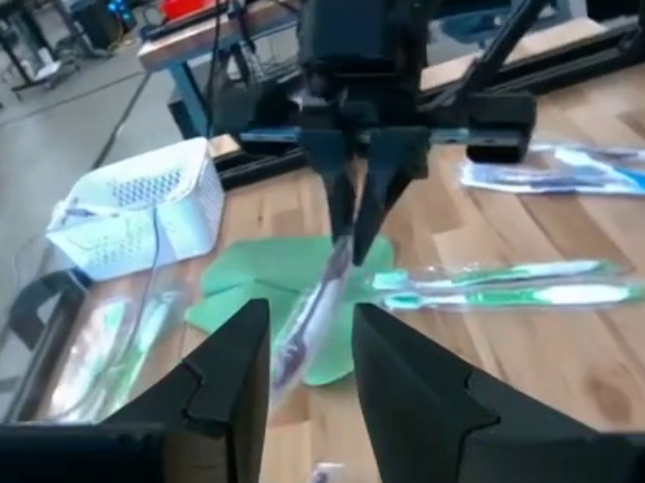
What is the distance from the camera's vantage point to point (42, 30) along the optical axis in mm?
4978

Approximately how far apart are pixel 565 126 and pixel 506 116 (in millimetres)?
343

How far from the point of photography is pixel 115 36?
209.27 inches

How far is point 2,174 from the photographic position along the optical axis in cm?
361.8

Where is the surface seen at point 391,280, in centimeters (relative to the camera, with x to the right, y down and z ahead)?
(6.1, 3.6, 46.1)

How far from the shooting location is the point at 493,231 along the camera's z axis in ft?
1.574

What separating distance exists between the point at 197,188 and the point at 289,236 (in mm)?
115

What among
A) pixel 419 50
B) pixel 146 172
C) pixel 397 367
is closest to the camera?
pixel 397 367

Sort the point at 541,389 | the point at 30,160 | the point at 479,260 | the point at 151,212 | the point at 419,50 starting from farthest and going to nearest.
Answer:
the point at 30,160, the point at 151,212, the point at 479,260, the point at 541,389, the point at 419,50

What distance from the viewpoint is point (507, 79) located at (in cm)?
65.6

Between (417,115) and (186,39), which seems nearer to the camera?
(417,115)

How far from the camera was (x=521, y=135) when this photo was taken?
0.948ft

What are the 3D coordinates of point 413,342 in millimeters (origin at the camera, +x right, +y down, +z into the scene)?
(15, 17, 86)

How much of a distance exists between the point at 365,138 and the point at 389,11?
82 millimetres

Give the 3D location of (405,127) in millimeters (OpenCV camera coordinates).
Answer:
(45, -63, 286)

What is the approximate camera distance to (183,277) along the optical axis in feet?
1.819

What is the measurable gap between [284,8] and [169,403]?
1.583m

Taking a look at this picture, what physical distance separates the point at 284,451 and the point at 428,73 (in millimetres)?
587

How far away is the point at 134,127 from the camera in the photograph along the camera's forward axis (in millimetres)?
3477

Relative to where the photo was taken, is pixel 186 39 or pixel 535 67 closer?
pixel 535 67

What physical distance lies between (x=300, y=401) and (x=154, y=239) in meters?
0.263

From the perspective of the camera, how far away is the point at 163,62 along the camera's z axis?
154.9 cm
